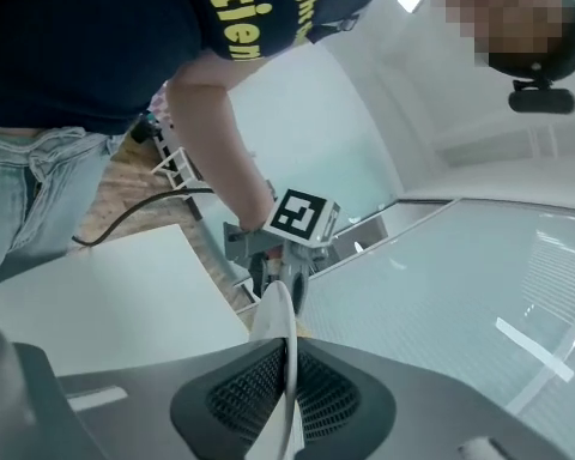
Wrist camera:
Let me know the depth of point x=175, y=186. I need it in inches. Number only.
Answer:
74.5
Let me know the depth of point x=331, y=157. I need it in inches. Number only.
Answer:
78.4
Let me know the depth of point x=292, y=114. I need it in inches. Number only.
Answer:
76.0
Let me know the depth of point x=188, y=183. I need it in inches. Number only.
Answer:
75.3
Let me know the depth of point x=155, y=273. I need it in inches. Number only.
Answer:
14.5
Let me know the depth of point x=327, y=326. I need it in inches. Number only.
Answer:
27.7
